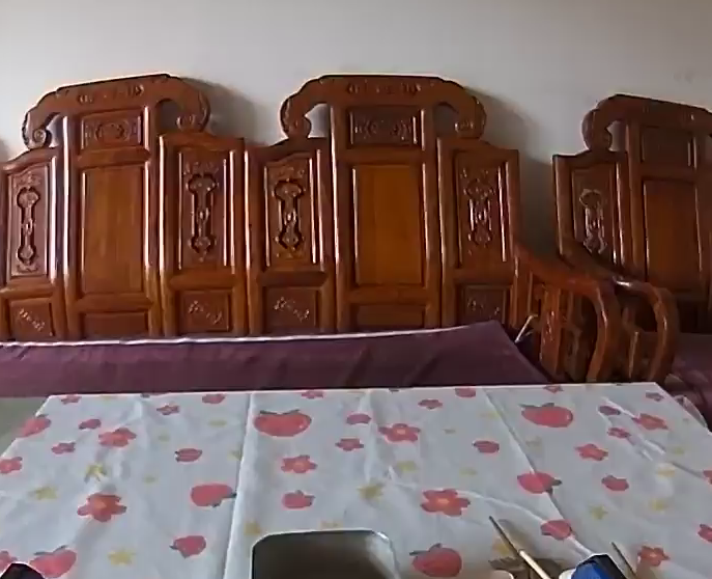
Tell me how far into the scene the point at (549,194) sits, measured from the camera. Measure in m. 1.702 meters
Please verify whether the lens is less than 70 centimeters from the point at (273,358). No
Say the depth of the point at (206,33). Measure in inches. 61.4 inches
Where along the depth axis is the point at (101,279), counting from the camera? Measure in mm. 1561 millimeters
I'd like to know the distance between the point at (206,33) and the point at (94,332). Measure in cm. 84.0 centimeters
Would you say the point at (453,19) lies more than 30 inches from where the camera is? Yes
